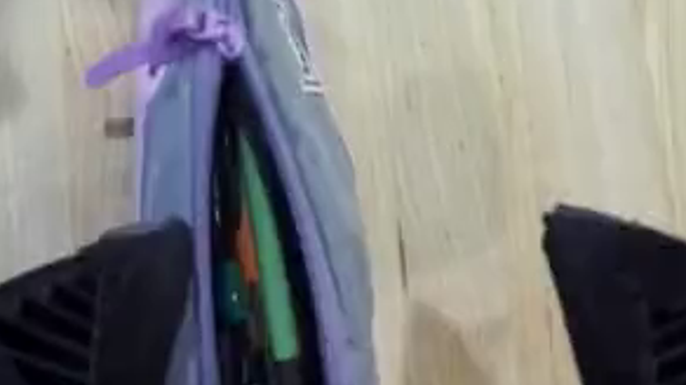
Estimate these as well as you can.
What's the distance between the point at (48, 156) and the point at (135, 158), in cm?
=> 3.4cm
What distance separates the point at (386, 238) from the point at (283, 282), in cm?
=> 7.8cm
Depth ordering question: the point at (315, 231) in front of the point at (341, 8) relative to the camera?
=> yes
